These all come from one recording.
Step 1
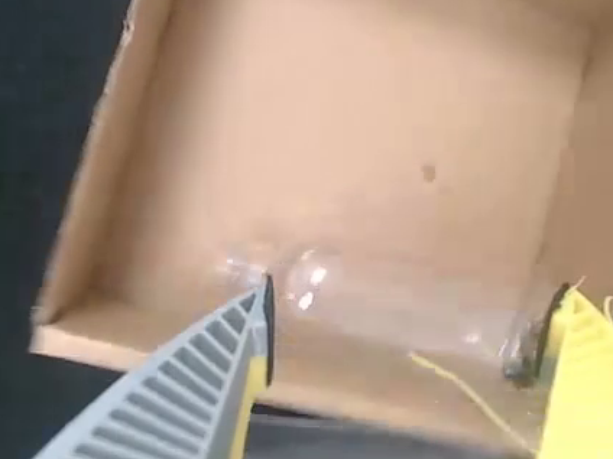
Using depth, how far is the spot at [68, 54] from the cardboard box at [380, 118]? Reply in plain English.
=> I get 4.4 inches.
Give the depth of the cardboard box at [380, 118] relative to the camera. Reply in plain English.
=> About 9.6 inches.
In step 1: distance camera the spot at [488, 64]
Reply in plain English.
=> That's 9.8 inches.
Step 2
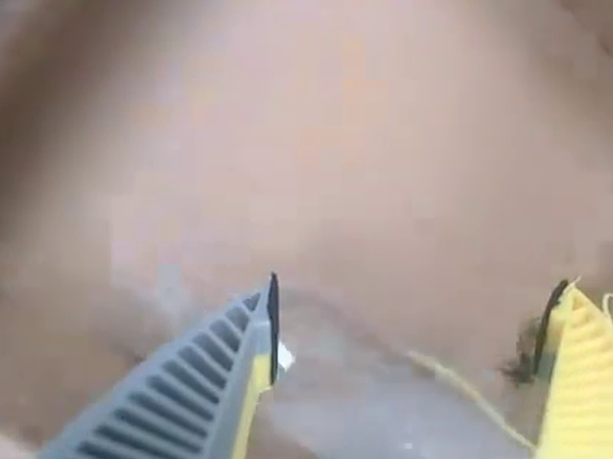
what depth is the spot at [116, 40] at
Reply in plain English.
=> That's 6.3 inches.
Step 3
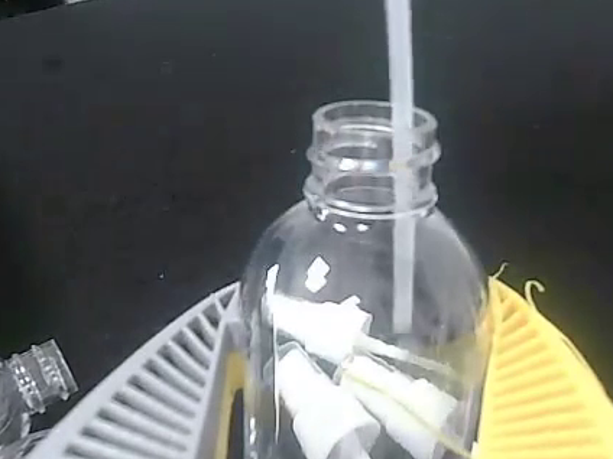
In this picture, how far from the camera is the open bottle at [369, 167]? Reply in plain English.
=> Maybe 4.0 inches.
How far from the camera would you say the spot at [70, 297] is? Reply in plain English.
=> Close to 10.6 inches.
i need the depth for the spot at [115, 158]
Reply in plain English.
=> About 13.3 inches.
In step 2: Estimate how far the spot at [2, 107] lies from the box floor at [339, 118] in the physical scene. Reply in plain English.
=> Approximately 3.2 inches.
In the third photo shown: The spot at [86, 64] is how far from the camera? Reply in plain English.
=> Roughly 16.1 inches from the viewpoint.
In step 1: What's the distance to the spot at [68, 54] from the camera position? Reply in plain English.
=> The camera is 8.9 inches from the spot at [68, 54].
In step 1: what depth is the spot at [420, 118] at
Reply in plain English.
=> The depth is 9.7 inches.
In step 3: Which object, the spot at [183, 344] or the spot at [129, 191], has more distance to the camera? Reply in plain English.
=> The more distant is the spot at [129, 191].
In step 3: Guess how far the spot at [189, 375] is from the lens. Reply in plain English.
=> 4.0 inches or so.
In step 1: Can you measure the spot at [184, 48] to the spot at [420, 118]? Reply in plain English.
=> Best guess: 3.5 inches.
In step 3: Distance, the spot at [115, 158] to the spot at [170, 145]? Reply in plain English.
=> roughly 1.1 inches
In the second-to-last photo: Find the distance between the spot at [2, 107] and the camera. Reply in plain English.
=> It's roughly 6.2 inches from the lens.
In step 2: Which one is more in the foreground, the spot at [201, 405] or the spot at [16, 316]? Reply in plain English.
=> Closer: the spot at [201, 405]
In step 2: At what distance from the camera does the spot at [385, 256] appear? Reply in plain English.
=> Around 7.4 inches.
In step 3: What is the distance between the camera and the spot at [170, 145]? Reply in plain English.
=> The spot at [170, 145] sits about 13.5 inches away.
